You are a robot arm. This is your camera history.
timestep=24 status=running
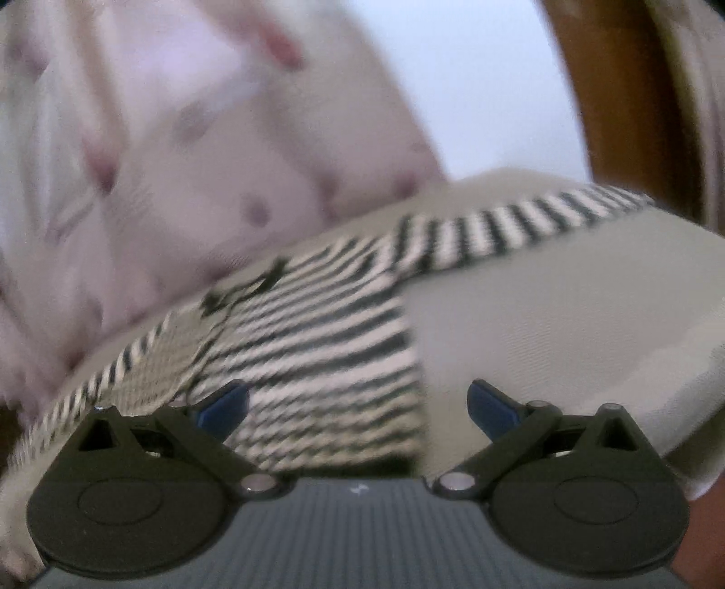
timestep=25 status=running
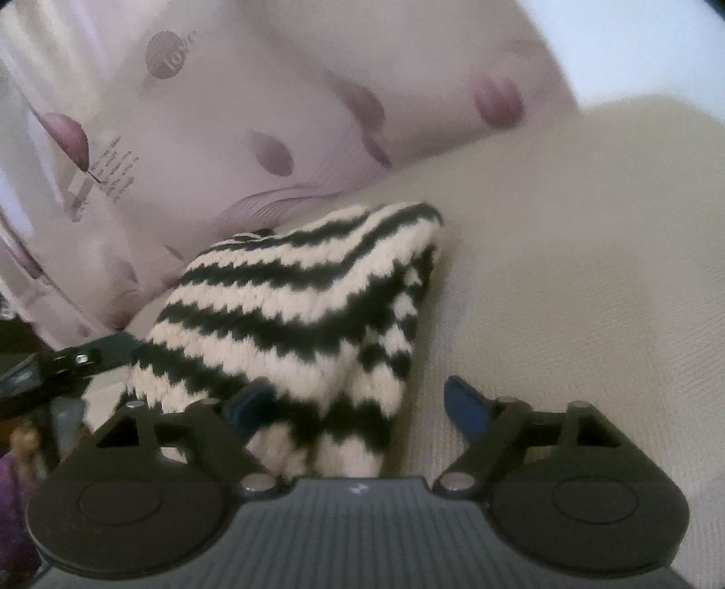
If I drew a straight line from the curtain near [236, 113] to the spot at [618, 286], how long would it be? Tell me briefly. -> It's about 46.2 cm.
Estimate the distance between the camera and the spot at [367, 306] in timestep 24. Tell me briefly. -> Estimated at 33.7 cm.
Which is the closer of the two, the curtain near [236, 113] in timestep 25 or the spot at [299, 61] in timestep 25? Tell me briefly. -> I'd say the spot at [299, 61] in timestep 25.
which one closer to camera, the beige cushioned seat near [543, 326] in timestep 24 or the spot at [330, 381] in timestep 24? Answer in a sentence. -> Pretty sure it's the beige cushioned seat near [543, 326] in timestep 24.
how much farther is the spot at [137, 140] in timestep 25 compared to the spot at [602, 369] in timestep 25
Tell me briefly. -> by 27.8 cm
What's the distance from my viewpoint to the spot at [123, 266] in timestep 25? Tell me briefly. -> It's roughly 66.6 cm from the lens.
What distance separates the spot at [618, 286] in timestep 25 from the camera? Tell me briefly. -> The spot at [618, 286] in timestep 25 sits about 13.2 cm away.
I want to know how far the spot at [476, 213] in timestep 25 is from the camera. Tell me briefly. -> Close to 24.7 cm.
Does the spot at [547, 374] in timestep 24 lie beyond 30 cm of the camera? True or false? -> false
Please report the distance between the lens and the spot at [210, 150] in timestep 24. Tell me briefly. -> About 57.7 cm from the camera.
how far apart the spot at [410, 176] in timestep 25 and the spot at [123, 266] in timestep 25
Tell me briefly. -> Around 68.7 cm, point to point.
